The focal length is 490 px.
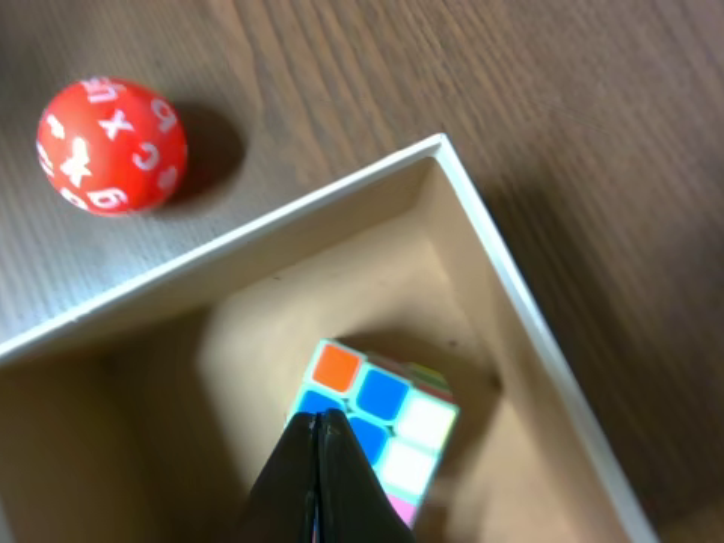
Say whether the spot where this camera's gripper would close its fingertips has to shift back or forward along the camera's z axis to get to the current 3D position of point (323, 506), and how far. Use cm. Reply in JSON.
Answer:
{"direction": "back", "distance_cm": 3.0}

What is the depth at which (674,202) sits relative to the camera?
24.4 cm

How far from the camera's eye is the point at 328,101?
0.824ft

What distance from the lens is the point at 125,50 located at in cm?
25.6

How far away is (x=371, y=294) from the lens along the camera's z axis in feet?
0.798

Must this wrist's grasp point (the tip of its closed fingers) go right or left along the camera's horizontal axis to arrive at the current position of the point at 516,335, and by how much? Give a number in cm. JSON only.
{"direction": "right", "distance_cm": 5.9}

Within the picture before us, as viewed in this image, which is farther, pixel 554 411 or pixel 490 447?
pixel 490 447

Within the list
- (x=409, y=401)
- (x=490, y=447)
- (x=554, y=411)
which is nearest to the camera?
(x=554, y=411)

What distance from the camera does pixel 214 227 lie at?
0.250m

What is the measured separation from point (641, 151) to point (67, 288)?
0.300 metres

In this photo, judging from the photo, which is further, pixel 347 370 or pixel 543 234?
pixel 543 234

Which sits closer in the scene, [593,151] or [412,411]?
[412,411]

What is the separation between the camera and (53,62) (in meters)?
0.257

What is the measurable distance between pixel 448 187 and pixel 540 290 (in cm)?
11.2

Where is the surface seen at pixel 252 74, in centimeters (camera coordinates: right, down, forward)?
(-5.8, -10.4, 25.3)

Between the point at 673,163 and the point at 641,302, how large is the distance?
0.068m

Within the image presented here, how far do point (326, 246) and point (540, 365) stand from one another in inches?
4.60

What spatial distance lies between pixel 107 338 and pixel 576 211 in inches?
8.91

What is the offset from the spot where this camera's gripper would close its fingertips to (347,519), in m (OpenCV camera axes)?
(0.008, -0.004, -0.035)

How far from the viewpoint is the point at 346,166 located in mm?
249

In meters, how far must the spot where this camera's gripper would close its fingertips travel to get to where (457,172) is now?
0.091

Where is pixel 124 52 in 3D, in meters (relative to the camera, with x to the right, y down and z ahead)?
(-0.131, -0.121, 0.256)

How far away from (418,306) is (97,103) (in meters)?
0.171

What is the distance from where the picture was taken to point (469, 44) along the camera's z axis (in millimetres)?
252

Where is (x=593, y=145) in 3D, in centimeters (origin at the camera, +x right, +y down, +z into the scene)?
(11.1, -6.1, 24.7)

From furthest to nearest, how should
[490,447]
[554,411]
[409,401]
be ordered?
[490,447], [409,401], [554,411]

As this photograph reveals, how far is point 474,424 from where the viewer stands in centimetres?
23.8
